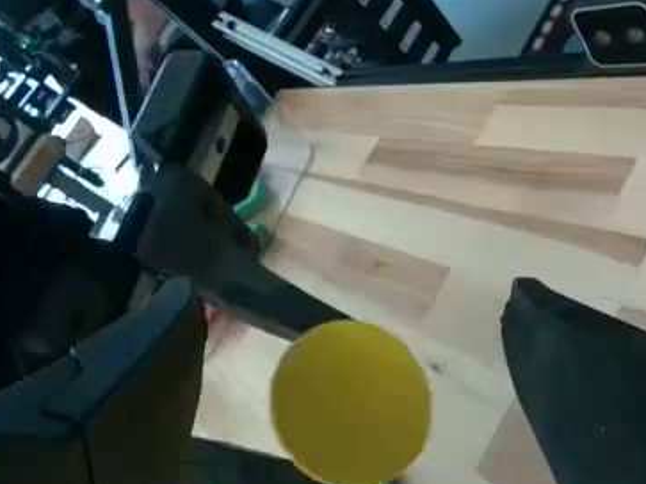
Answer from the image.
The displacement from the fingertips to the yellow cylinder at (351,397) in the end-effector frame is 1 mm to the left, 11 mm down and 12 mm back.
